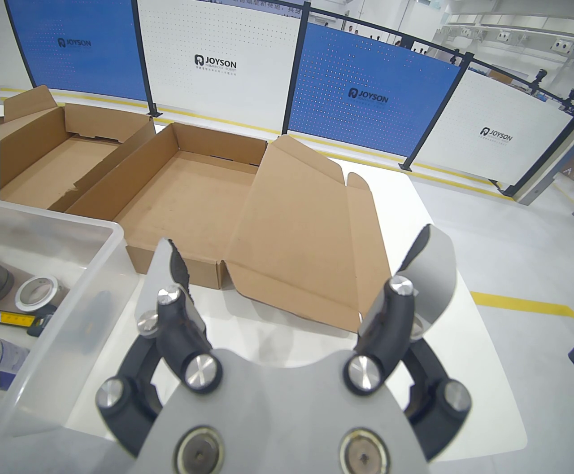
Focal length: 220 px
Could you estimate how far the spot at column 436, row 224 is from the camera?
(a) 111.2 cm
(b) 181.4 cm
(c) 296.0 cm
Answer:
(b)
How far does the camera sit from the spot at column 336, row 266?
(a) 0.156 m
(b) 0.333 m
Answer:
(b)
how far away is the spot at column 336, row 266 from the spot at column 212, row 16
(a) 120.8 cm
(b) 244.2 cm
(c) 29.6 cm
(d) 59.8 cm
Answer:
(b)
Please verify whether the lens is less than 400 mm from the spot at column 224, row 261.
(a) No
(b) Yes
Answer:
(b)
